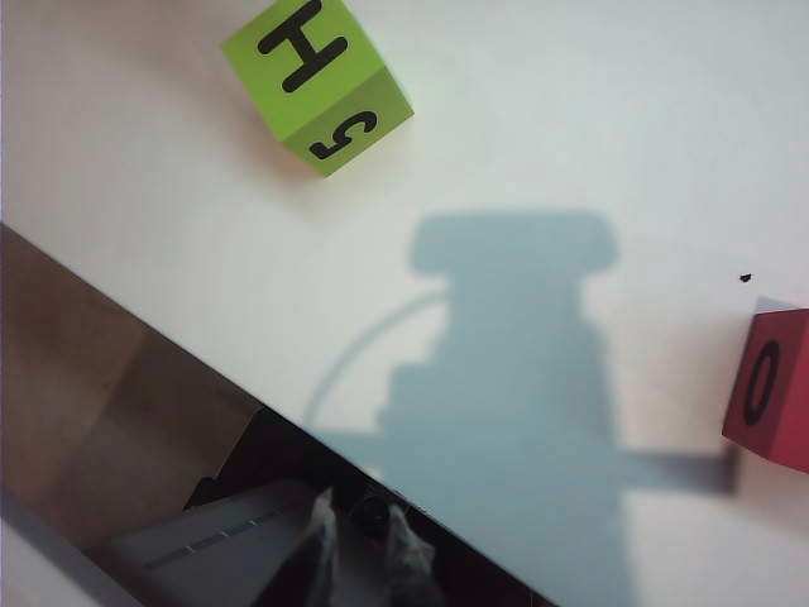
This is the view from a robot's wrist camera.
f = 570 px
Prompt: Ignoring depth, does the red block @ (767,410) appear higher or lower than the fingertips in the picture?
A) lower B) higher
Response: B) higher

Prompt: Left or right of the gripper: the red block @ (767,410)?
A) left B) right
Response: B) right

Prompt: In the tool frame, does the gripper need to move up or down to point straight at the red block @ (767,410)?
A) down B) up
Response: A) down

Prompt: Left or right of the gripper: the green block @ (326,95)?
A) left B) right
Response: A) left

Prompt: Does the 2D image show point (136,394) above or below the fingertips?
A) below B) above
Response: B) above

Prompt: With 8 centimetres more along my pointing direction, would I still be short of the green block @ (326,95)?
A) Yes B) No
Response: A) Yes

